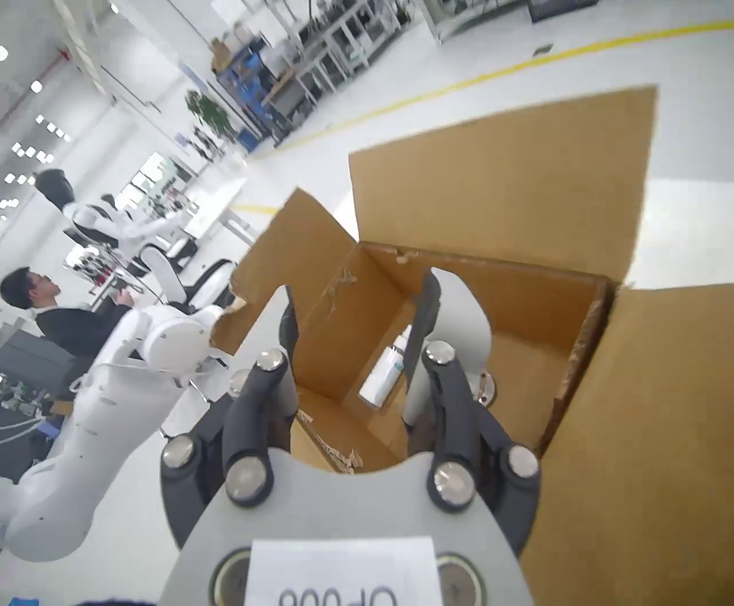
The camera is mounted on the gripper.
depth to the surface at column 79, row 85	5034 millimetres
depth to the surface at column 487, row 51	2082 millimetres
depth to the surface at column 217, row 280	2169 millimetres
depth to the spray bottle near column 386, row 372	417 millimetres
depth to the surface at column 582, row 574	103 millimetres
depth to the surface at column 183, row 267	4429 millimetres
